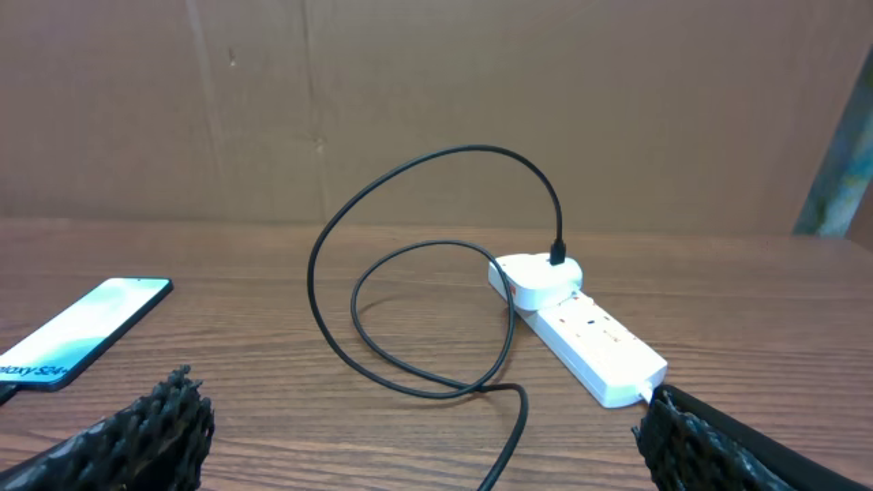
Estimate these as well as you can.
the phone at x=52, y=355 left or right of hand:
left
the phone at x=52, y=355 depth estimate:
36.8 cm
